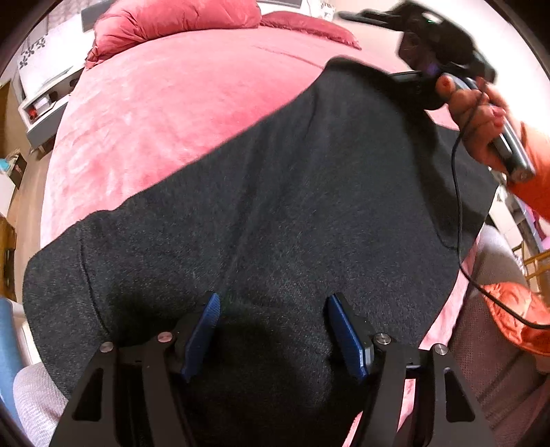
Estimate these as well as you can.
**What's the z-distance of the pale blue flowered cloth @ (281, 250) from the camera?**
I don't see a pale blue flowered cloth.

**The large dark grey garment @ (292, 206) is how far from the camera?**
Approximately 5.5 in.

